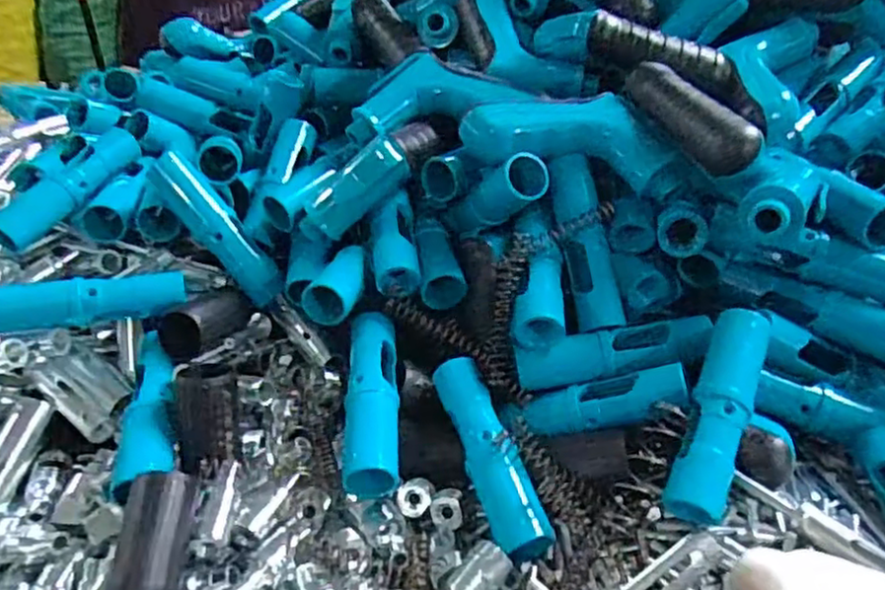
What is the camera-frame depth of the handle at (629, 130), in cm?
45.6
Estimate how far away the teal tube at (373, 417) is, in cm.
41.8
